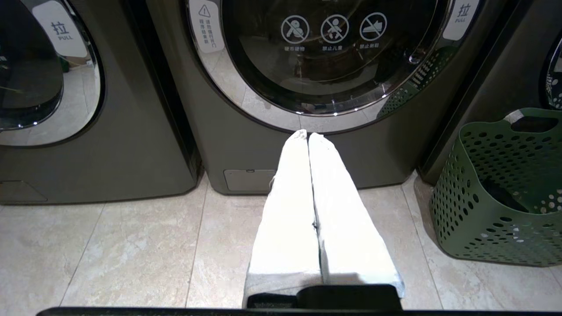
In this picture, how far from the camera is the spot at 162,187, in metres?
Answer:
Approx. 0.903 m.
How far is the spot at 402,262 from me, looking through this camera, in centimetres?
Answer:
Approx. 81.2 cm.
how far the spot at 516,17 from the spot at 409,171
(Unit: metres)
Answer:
Approx. 0.479 m.
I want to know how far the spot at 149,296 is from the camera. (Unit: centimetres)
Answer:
Approx. 76.9 cm.
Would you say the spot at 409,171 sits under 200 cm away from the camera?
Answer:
Yes.
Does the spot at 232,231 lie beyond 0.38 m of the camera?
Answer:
Yes.
